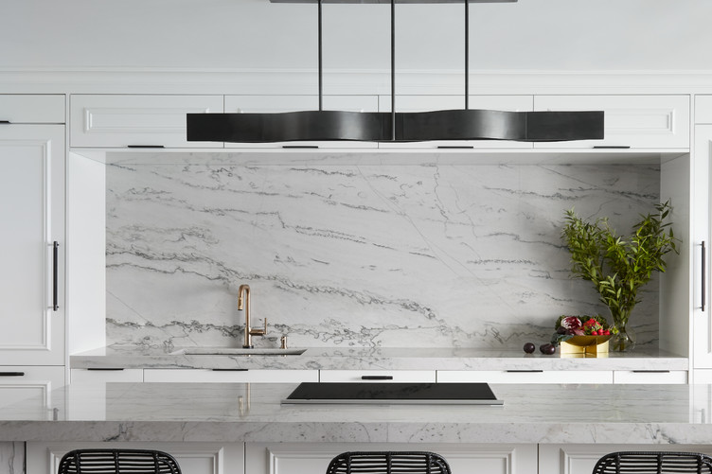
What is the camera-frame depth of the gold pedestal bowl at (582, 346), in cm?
418.8
